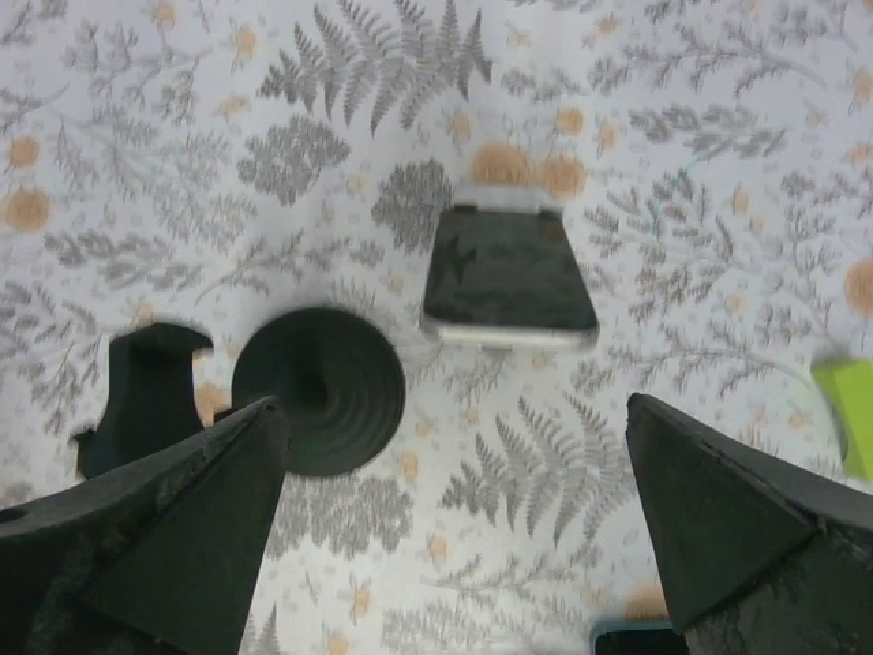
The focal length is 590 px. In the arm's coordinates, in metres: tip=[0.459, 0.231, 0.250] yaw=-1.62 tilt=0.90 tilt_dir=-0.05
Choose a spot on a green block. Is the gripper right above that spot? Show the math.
Green block: pixel (846, 378)
Where the gripper would land: (461, 372)
Offset right in the image ≈ 0.244 m
Offset up in the image ≈ -0.005 m
Image right, in the arm's axes = (cos(yaw), sin(yaw)) = (cos(-1.62), sin(-1.62)) = (-0.049, -0.999)
Image up, in the arm's axes = (-sin(yaw), cos(yaw)) = (0.999, -0.049)
Move = offset right × image right + offset up × image up = 0.244 × (-0.049, -0.999) + (-0.005) × (0.999, -0.049) = (-0.017, -0.244) m
New position = tip + move = (0.459, 0.231) + (-0.017, -0.244) = (0.442, -0.013) m
Distance to move = √((-0.017)² + (-0.244)²) = 0.245 m
Lined up (within 0.02 m)? 0.245 ≥ 0.02, so no
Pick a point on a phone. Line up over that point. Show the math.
Phone: pixel (508, 299)
Where the gripper would land: (461, 372)
Offset right in the image ≈ 0.020 m
Offset up in the image ≈ 0.035 m
Image right, in the arm's axes = (cos(yaw), sin(yaw)) = (cos(-1.62), sin(-1.62)) = (-0.049, -0.999)
Image up, in the arm's axes = (-sin(yaw), cos(yaw)) = (0.999, -0.049)
Move = offset right × image right + offset up × image up = 0.020 × (-0.049, -0.999) + 0.035 × (0.999, -0.049) = (0.034, -0.022) m
New position = tip + move = (0.459, 0.231) + (0.034, -0.022) = (0.493, 0.209) m
Distance to move = √(0.034² + (-0.022)²) = 0.040 m
Lined up to begin with (within 0.02 m)? 0.040 ≥ 0.02, so no
